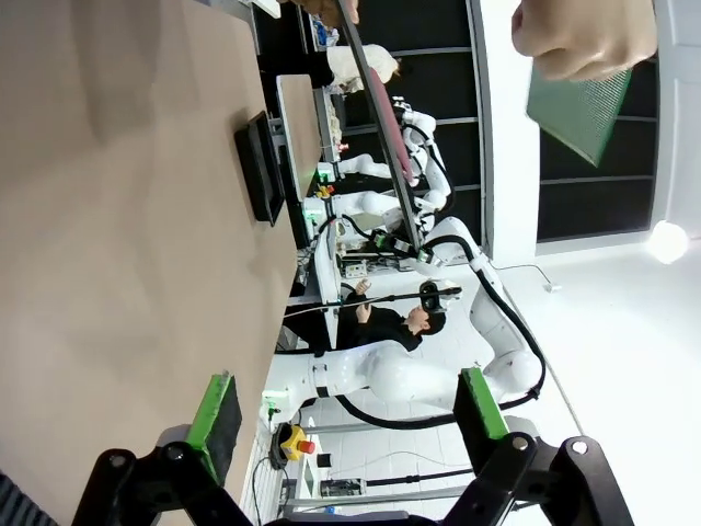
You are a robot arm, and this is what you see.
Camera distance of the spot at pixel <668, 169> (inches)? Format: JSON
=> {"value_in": 166.1}
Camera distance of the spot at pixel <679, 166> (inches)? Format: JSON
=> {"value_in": 156.3}
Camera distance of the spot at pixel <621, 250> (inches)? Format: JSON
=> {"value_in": 187.6}
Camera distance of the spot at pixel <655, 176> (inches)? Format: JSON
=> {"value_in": 178.2}
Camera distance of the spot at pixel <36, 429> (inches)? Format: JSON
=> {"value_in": 6.5}
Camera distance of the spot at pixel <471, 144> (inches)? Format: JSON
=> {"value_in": 178.6}
